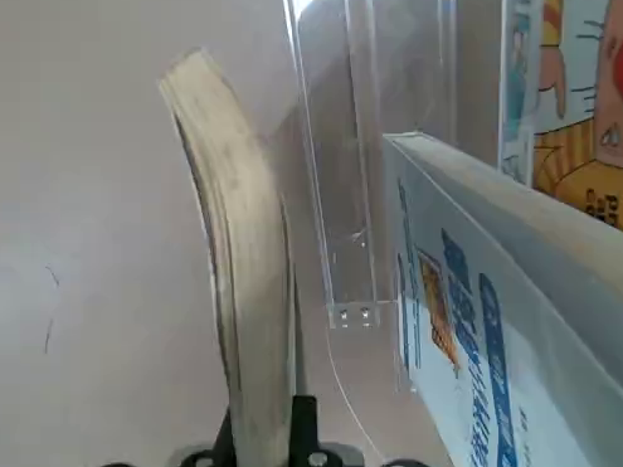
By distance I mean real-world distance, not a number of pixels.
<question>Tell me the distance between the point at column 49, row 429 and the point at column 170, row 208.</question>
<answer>Close to 329mm.</answer>
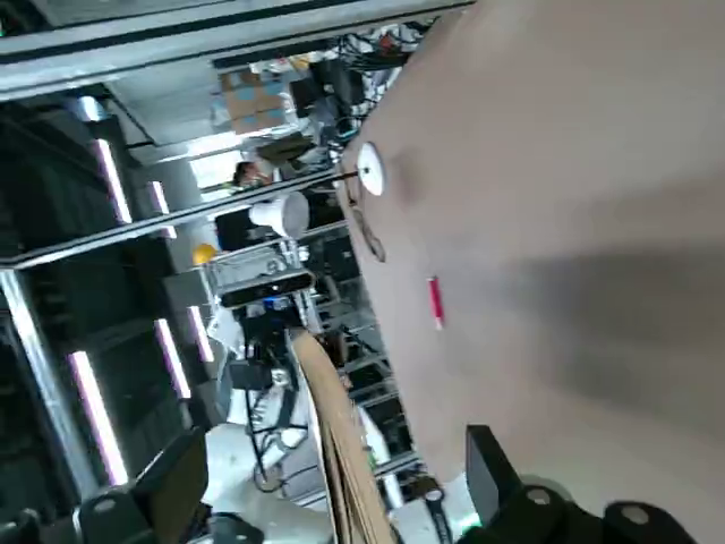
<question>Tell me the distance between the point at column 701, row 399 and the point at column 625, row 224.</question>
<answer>Close to 174mm.</answer>
